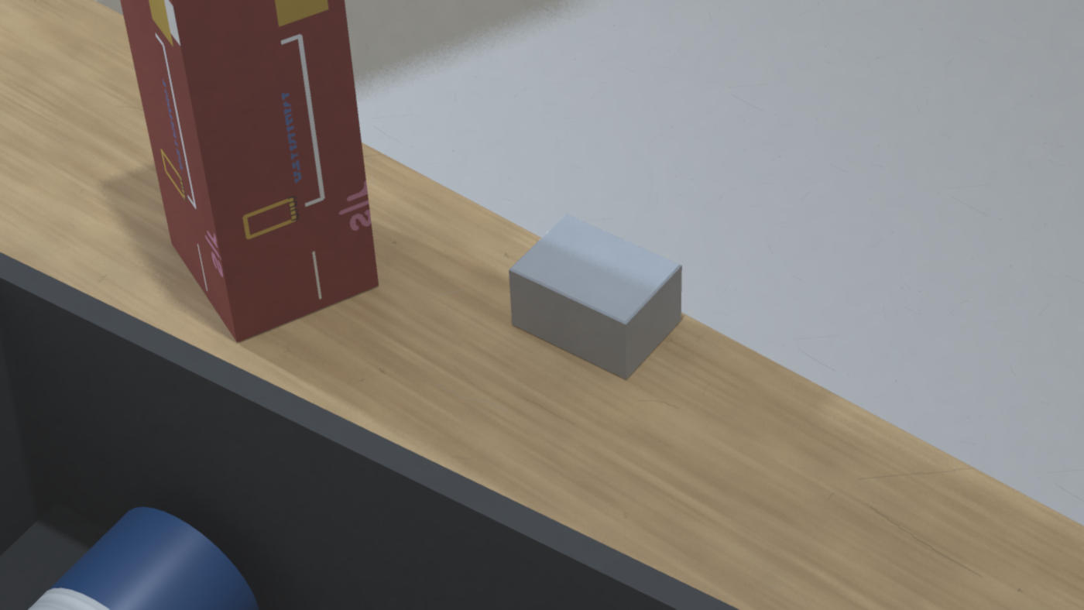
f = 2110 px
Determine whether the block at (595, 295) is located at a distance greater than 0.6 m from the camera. Yes.
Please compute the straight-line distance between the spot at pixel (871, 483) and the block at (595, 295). 0.13 m.
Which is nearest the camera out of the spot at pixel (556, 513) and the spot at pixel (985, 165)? The spot at pixel (556, 513).
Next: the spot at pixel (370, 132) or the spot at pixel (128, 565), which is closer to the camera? The spot at pixel (128, 565).
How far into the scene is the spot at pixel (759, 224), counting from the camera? 2.21 m.
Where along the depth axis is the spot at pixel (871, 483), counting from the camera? 0.77 m.
